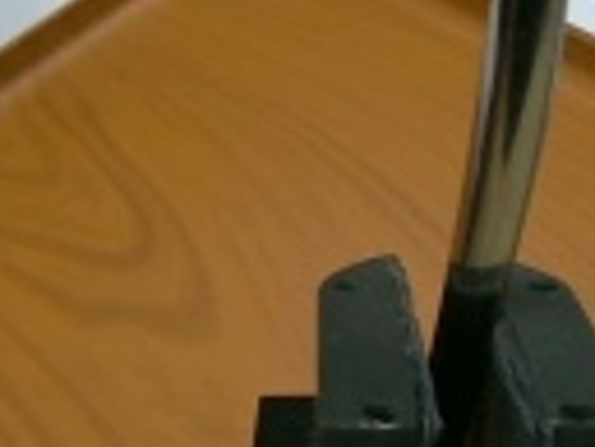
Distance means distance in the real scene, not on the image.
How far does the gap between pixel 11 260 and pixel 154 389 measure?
0.249 feet

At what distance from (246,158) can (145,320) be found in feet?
0.190

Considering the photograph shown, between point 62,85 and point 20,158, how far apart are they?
0.035 m

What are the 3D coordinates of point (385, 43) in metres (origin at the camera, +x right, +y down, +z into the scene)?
(0.027, -0.054, 0.303)

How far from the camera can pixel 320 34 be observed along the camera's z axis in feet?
1.042

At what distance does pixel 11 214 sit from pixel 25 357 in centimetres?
5.9

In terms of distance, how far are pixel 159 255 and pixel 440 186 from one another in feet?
0.257

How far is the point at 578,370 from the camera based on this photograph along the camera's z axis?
0.275 ft

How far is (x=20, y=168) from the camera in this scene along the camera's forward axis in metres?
0.324

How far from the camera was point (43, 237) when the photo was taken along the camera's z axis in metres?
0.296

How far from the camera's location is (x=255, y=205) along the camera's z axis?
27.5 centimetres

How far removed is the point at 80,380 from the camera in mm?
253

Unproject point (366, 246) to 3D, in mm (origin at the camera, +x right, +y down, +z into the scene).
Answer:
(18, 6, 251)

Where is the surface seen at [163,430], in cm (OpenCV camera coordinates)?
(-3.1, 4.9, 23.4)

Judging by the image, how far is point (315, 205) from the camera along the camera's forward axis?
0.876 feet

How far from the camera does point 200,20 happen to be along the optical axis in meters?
0.347

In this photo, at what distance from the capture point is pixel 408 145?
0.270 metres

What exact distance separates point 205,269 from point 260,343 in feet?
0.107
